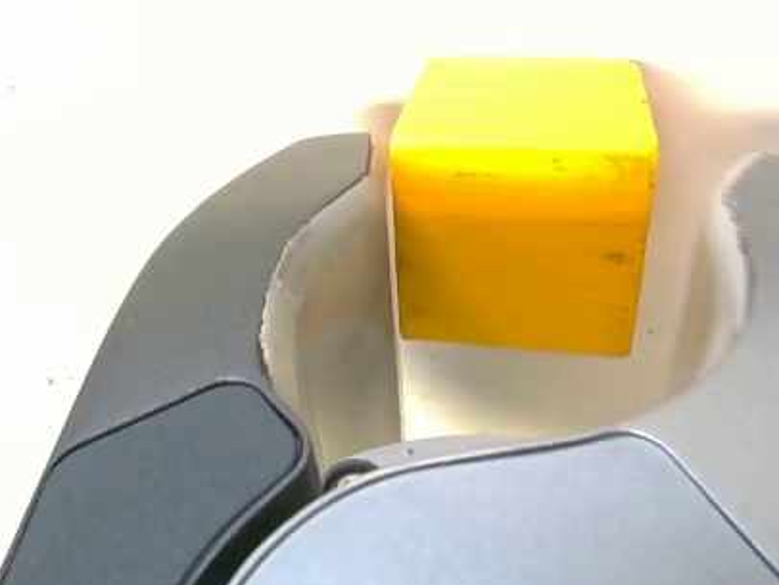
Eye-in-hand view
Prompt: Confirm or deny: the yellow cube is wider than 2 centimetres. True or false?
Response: true

